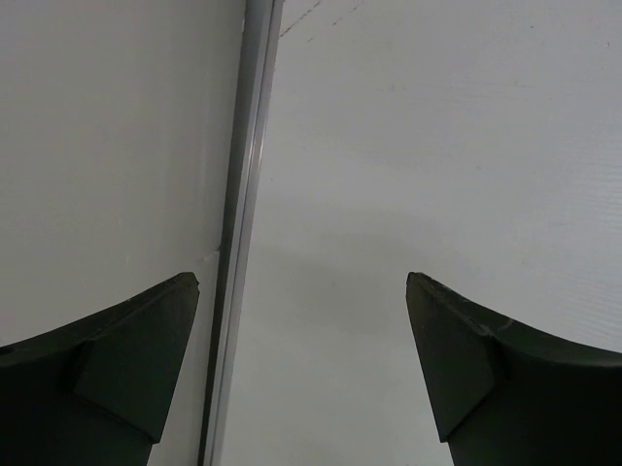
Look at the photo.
> Tell me the distance between the camera and pixel (89,331).
8.8 cm
> depth from camera for pixel (197,217)
44.2 cm
> If you stretched a string from pixel (486,88) straight to pixel (205,279), how long would it be?
36.4 cm
> Distance, pixel (197,217) to pixel (41,82)?
20.0 cm
> Order pixel (486,88) and pixel (293,265) by distance to the camera: which is closest?
Pixel (486,88)
> What's the z-distance of pixel (41,82) from the camera?
27.7 cm
> I want to know how far pixel (269,418) is from the camera.
39.1 cm
